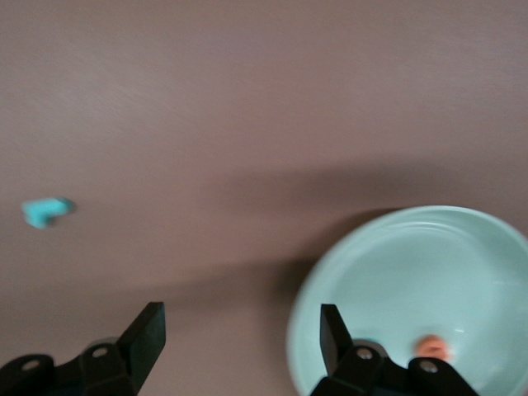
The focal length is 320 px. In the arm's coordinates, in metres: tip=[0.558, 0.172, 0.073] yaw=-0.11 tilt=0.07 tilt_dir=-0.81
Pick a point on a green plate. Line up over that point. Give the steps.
Green plate: at (412, 273)
Where the gripper would land: (245, 262)
Offset right in the picture ≈ 0.129 m
Offset up in the picture ≈ -0.012 m
Picture right, in the arm's axes = (cos(yaw), sin(yaw)) = (cos(-0.11), sin(-0.11)) = (0.994, -0.110)
Picture up, in the arm's axes = (-sin(yaw), cos(yaw)) = (0.110, 0.994)
Move = offset right · picture right + offset up · picture up = 0.129 · (0.994, -0.110) + (-0.012) · (0.110, 0.994) = (0.127, -0.026) m
Target = tip + move = (0.558, 0.172) + (0.127, -0.026) = (0.685, 0.146) m
Distance to move = √(0.127² + (-0.026)²) = 0.130 m
Lined up to begin with (within 0.02 m)? 0.130 ≥ 0.02, so no
